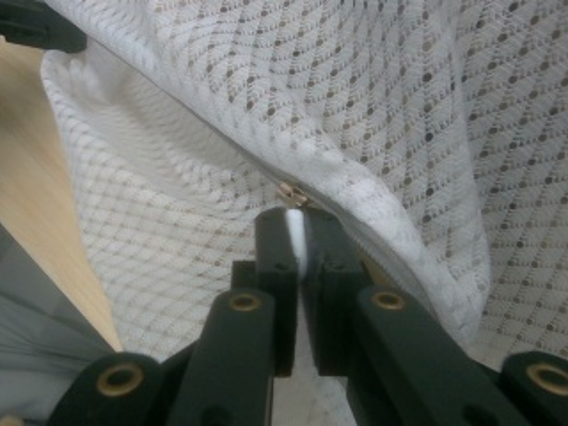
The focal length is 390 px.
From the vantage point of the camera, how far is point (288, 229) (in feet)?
0.31

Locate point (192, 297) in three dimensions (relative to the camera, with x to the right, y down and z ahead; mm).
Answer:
(-37, 34, 151)

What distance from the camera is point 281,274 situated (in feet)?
0.25

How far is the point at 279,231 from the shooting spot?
0.09 m

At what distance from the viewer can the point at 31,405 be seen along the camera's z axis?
226 millimetres

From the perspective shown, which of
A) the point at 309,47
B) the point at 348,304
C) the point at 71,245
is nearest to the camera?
the point at 348,304

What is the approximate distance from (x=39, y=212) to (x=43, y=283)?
0.07m

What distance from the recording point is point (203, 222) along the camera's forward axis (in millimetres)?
159

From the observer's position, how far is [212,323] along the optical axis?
6.3cm

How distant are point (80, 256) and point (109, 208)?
6.6 cm

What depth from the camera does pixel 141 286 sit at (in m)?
0.15

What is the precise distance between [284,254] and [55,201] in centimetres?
19.9

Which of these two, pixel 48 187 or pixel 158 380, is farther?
pixel 48 187

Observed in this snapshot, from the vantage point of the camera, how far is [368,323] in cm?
6.5

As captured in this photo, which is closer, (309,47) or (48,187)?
(309,47)

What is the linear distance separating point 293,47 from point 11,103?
221 millimetres

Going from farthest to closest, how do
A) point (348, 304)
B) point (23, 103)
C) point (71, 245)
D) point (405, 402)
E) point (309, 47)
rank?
1. point (23, 103)
2. point (71, 245)
3. point (309, 47)
4. point (348, 304)
5. point (405, 402)

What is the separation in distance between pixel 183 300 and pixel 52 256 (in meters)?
0.11

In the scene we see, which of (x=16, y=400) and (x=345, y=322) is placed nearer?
(x=345, y=322)

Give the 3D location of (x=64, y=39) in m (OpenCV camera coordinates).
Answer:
(-0.120, -0.095, 0.202)

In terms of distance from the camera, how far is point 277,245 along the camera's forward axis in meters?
0.09

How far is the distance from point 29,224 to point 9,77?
0.12 m

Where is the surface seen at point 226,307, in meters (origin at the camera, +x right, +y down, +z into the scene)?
(-0.010, 0.017, 0.067)
